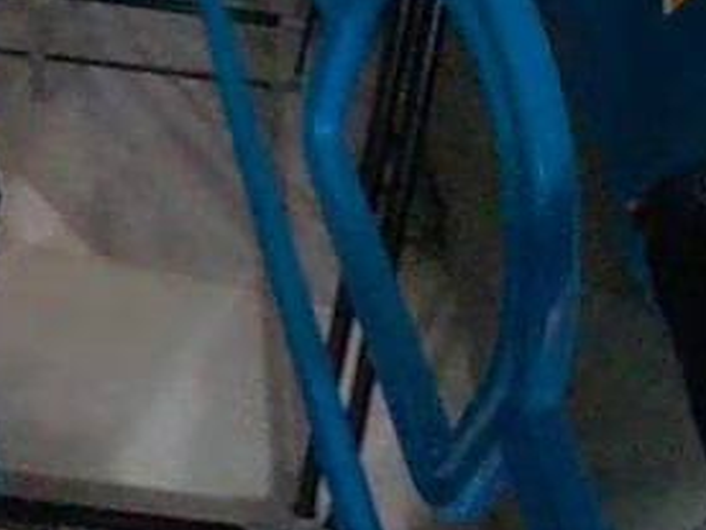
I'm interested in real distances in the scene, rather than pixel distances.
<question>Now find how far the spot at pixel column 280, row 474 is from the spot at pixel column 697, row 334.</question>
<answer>Somewhere around 33 inches.</answer>
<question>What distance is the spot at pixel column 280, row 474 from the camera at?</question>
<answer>I'd estimate 35 inches.</answer>
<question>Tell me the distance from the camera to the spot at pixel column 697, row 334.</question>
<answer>4 inches.</answer>
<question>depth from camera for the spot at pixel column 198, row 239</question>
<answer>Roughly 41 inches from the viewpoint.</answer>
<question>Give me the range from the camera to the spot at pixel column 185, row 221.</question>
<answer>Around 42 inches.</answer>
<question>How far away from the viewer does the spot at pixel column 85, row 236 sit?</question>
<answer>The spot at pixel column 85, row 236 sits about 41 inches away.</answer>
